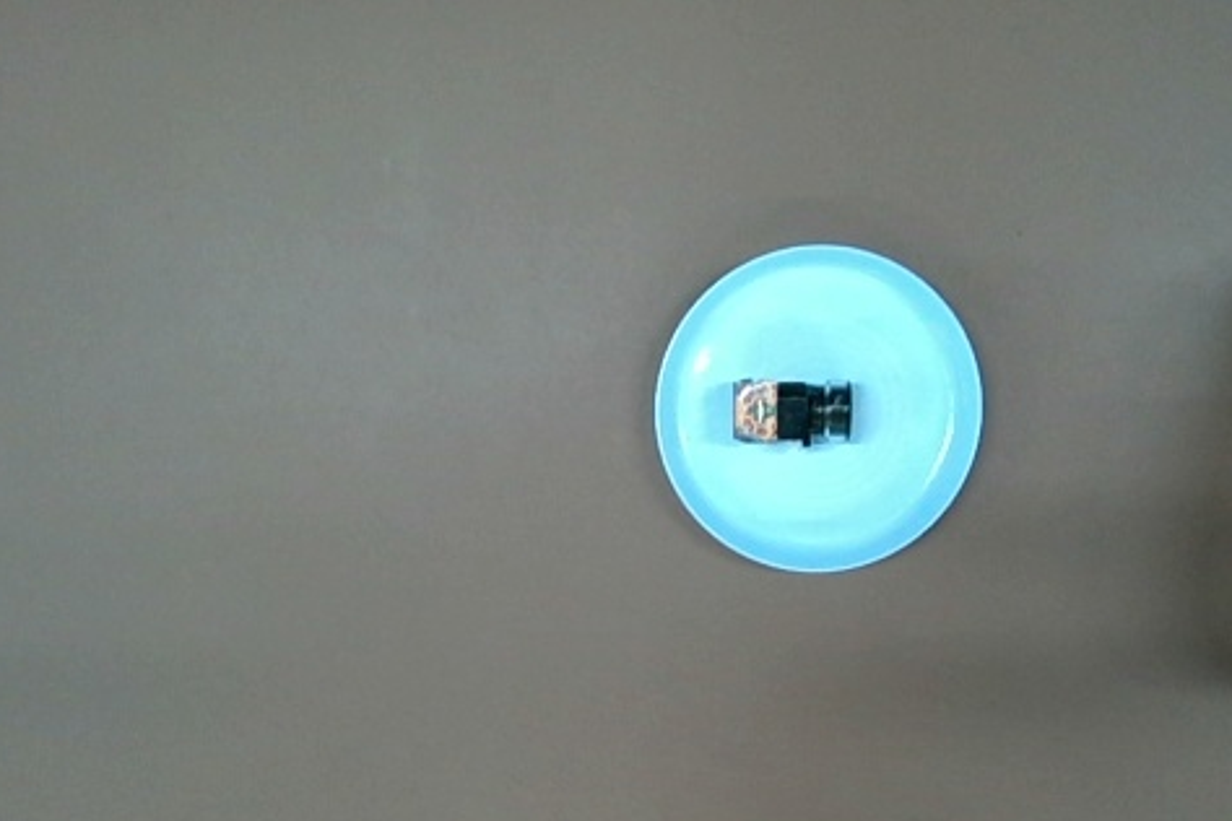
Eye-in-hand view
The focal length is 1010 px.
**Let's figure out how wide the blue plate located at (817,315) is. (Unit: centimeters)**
18.7 cm

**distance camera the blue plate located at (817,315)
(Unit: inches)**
22.8 in

